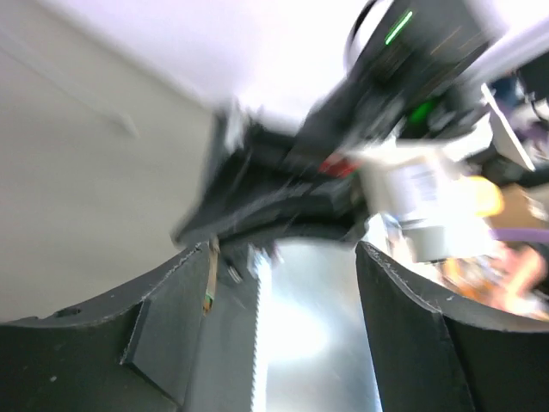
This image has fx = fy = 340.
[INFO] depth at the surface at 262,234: 9.1 inches
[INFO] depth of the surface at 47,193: 16.8 inches
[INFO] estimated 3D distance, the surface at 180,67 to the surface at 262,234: 22.4 inches
